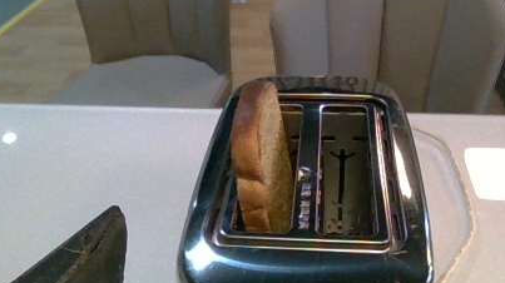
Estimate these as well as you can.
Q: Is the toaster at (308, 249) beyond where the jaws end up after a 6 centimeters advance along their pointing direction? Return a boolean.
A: True
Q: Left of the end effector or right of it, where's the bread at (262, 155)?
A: left
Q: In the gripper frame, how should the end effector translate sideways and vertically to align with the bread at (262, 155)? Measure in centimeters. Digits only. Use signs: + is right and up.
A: -2.7, -12.0
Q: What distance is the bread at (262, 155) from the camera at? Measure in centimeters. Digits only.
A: 33.2
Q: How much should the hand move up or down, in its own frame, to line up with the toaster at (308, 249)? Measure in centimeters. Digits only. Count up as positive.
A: -14.1
